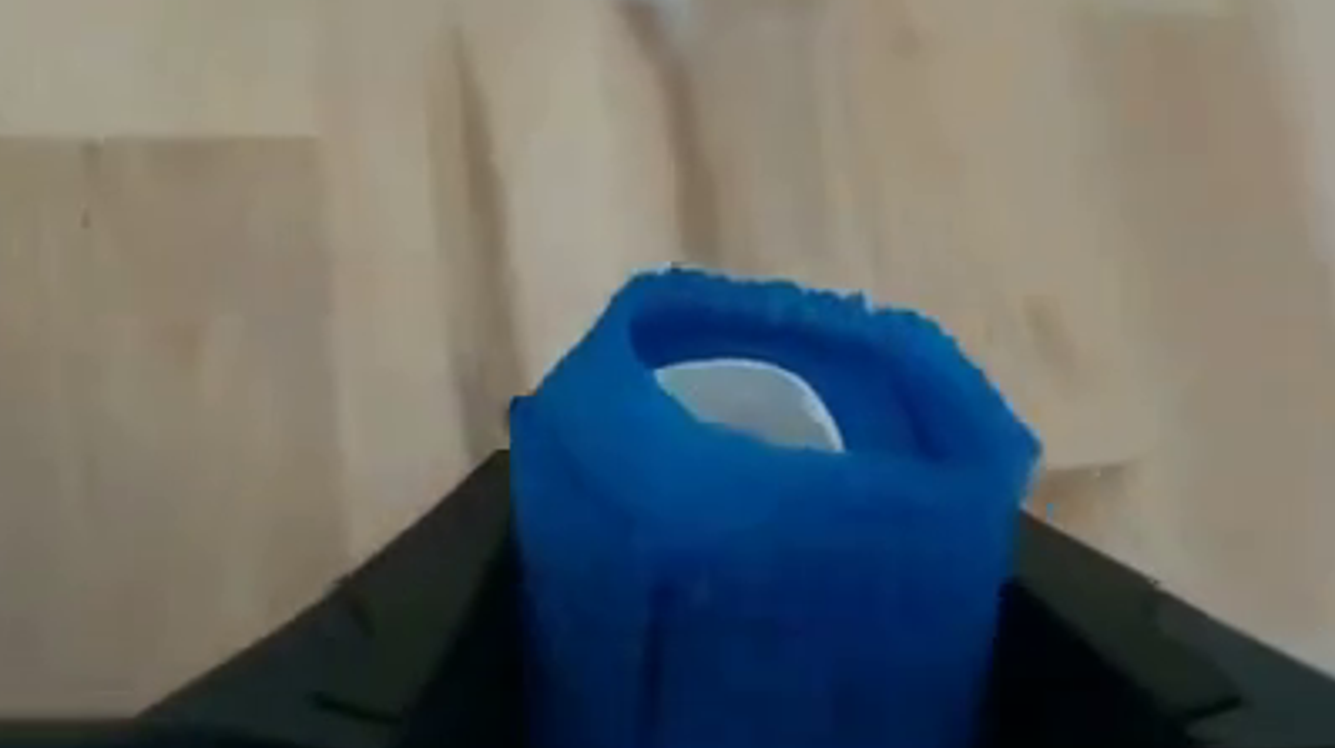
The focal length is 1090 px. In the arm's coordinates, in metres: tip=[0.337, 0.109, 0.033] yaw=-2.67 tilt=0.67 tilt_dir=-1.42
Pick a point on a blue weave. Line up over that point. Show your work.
Blue weave: at (763, 578)
Going straight down, the gripper lands at: (722, 509)
Offset right in the picture ~ -0.009 m (measured parallel to the ground, though from here the point appears right of the landing spot)
Offset up in the picture ~ -0.008 m
Picture right, in the arm's axes = (cos(yaw), sin(yaw)) = (cos(-2.67), sin(-2.67)) = (-0.891, -0.454)
Picture up, in the arm's axes = (-sin(yaw), cos(yaw)) = (0.454, -0.891)
Move = offset right * picture right + offset up * picture up = -0.009 * (-0.891, -0.454) + (-0.008) * (0.454, -0.891) = (0.004, 0.011) m
New position = tip + move = (0.337, 0.109) + (0.004, 0.011) = (0.341, 0.120) m
Length of the move = sqrt(0.004**2 + 0.011**2) = 0.012 m
Lined up to begin with (within 0.02 m)? 0.012 < 0.02, so yes
